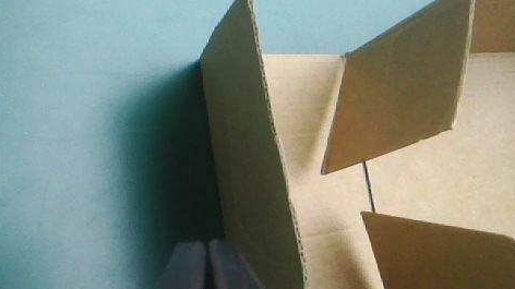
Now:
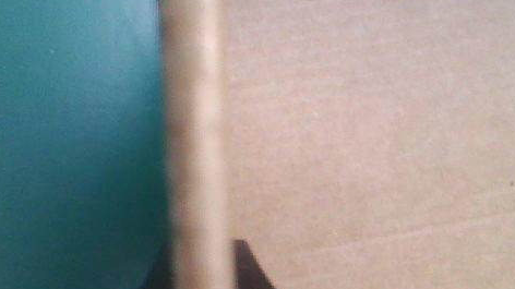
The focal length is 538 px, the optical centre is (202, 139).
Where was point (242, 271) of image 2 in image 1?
on the gripper
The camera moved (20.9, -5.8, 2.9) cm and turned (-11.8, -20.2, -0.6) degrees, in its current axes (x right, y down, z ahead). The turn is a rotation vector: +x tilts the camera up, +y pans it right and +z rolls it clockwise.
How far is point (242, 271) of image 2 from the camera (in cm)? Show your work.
Same point in image 1: it moves with the camera, so can't triangulate
Depth ≈ 10.0 cm
